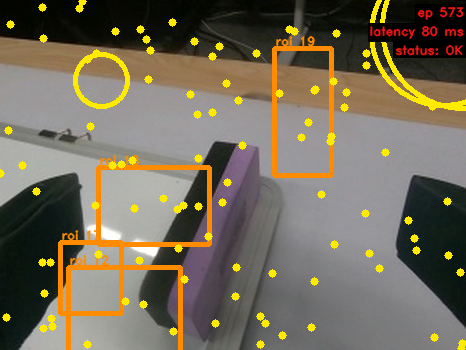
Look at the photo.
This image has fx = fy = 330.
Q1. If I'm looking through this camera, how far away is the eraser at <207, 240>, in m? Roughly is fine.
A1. I'd estimate 0.16 metres.

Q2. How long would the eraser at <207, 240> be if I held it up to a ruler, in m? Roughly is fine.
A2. I make the eraser at <207, 240> about 0.11 metres.

